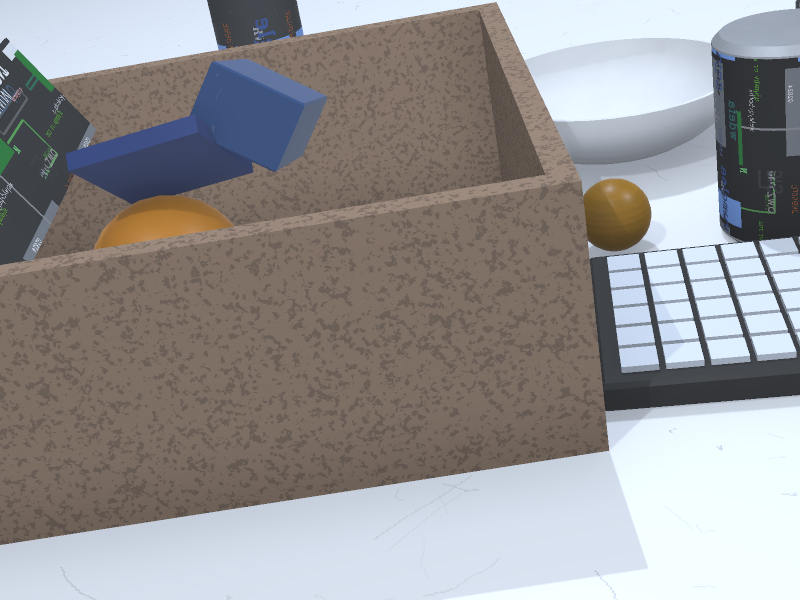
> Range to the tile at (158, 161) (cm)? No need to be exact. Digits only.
57
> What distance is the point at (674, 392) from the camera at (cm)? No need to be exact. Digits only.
50
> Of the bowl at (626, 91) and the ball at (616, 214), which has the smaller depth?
ball
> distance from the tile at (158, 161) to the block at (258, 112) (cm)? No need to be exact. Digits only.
6
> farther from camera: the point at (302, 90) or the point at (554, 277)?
point at (302, 90)
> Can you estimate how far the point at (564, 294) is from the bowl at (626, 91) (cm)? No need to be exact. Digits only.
43
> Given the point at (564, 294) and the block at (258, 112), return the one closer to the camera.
point at (564, 294)
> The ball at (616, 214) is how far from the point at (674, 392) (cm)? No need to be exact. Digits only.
15
